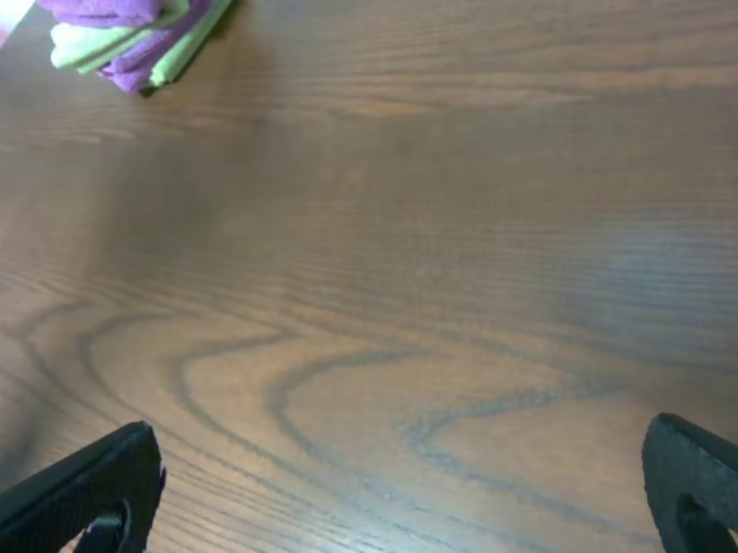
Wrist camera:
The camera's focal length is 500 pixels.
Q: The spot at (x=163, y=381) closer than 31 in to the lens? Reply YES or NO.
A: YES.
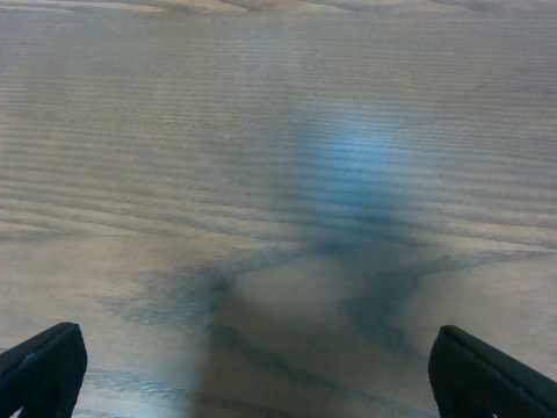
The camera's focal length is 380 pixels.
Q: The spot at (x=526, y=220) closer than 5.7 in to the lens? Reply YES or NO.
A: NO.
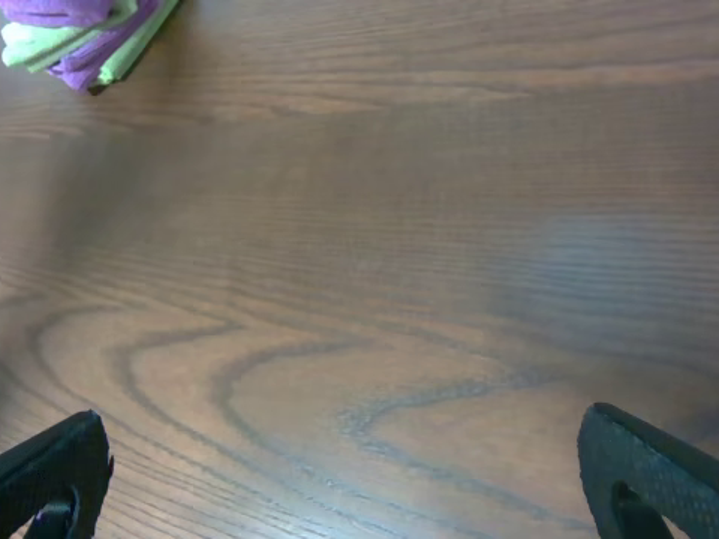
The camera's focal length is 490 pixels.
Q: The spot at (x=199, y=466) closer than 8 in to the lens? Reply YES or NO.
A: NO.
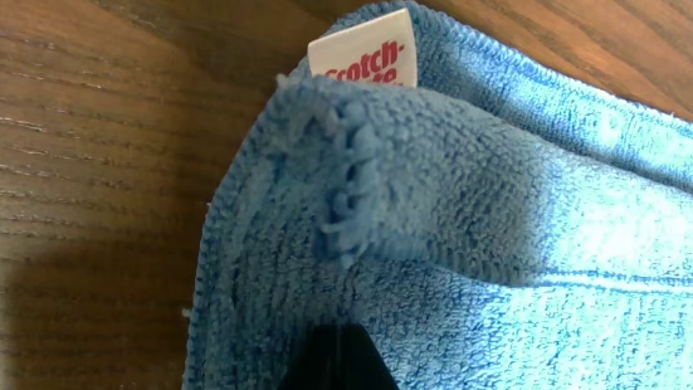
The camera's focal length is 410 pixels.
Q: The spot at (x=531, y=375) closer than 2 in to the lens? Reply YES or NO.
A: NO.
